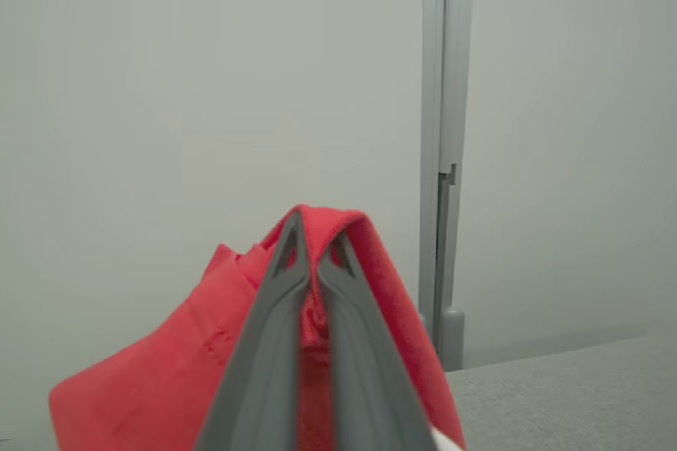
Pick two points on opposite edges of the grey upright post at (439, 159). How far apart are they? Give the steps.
True size ~ 6.6 cm
Opposite edges: (421, 159), (462, 159)
Size in the image = 462 - 421 = 41 px
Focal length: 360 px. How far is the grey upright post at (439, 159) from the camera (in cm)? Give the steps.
Depth = focal length * true size / size in the image = 360 * 6.6 / 41 = 58.0 cm
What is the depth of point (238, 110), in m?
0.490
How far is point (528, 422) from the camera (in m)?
0.279
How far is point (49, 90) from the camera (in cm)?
45.4
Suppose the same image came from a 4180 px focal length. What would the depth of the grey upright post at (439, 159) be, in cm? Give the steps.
Depth = focal length * true size / size in the image = 4180 * 6.6 / 41 = 672.9 cm
